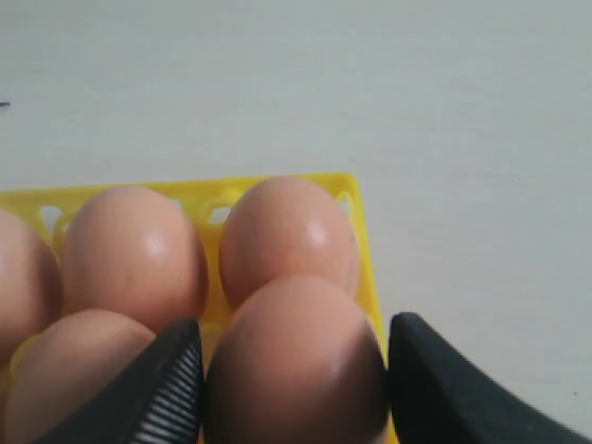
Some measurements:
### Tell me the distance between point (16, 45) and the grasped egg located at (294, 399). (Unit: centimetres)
30.5

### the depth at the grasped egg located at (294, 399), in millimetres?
96

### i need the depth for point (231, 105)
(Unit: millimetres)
274

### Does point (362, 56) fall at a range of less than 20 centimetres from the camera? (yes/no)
No.

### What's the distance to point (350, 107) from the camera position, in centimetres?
27.0

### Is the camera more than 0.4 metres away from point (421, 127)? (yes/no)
No.

